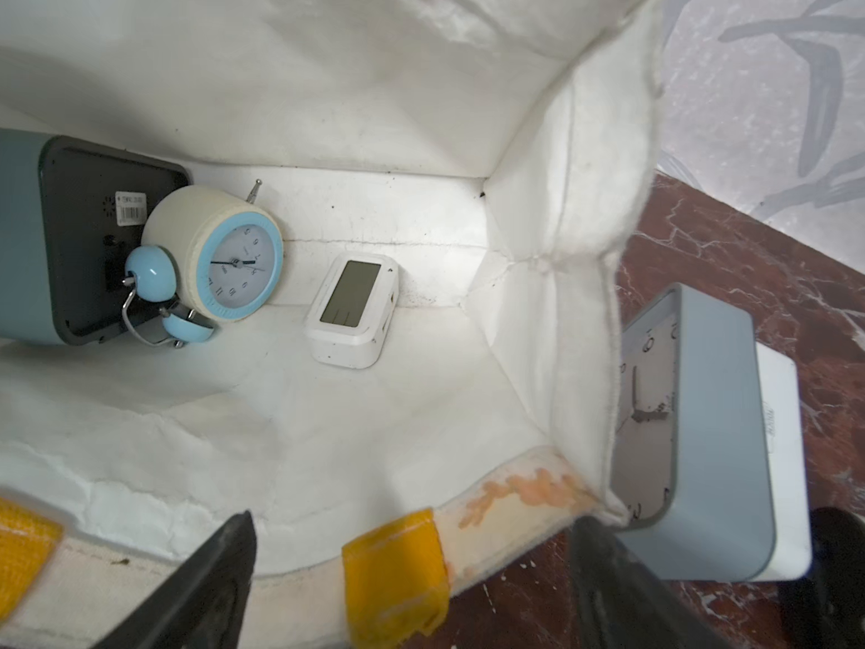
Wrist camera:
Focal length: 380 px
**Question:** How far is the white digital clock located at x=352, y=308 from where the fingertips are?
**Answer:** Distance is 18.9 cm.

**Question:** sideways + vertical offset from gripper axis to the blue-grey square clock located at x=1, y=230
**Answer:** The offset is 18.4 cm to the left and 4.5 cm up.

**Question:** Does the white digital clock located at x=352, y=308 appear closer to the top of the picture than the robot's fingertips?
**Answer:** Yes.

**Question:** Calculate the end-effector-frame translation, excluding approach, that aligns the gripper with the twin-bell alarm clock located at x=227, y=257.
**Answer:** Shift 12.4 cm to the left and 0.8 cm up.

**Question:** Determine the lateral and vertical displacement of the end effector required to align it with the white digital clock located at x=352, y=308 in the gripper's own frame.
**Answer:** To line the gripper up with the white digital clock located at x=352, y=308 in its own frame, it should move 4.2 cm to the left and 2.8 cm down.

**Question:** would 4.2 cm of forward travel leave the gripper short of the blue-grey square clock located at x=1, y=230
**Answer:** Yes

